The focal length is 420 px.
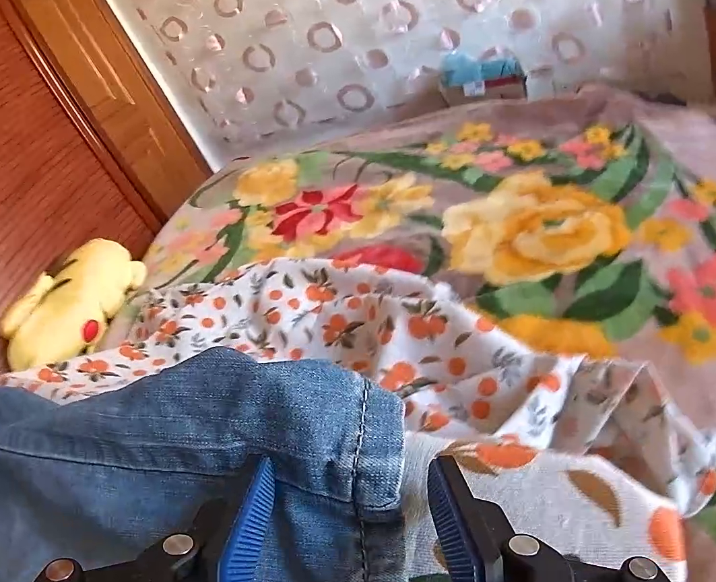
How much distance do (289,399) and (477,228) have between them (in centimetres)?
55.3

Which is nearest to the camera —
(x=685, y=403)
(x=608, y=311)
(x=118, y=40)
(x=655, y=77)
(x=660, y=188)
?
(x=685, y=403)

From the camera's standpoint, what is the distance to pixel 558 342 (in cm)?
42.1

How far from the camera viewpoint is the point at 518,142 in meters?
0.772

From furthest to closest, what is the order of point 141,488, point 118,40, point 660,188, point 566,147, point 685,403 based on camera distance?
1. point 118,40
2. point 566,147
3. point 660,188
4. point 685,403
5. point 141,488

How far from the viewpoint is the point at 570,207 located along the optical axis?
582 millimetres

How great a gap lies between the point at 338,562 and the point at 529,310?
42.8 centimetres

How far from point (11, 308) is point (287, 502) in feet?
2.837

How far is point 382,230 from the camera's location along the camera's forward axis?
0.700 m

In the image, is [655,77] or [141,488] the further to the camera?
[655,77]

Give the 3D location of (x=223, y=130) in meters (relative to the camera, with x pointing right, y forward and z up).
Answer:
(-0.655, 1.917, 0.824)

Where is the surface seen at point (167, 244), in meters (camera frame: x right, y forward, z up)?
(-0.452, 0.931, 0.126)

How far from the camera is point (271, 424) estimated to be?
0.385 ft

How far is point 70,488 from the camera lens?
4.90 inches

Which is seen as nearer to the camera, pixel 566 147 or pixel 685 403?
pixel 685 403

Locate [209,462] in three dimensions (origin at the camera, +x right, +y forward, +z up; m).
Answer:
(-0.047, 0.119, -0.053)

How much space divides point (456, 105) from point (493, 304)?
111.5 centimetres

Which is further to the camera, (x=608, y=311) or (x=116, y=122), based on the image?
(x=116, y=122)

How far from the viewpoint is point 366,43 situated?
1479mm

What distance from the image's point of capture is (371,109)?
1.679m

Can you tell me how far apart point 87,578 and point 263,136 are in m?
2.052

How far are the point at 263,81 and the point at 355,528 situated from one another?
75.87 inches

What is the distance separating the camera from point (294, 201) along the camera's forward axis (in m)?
0.912
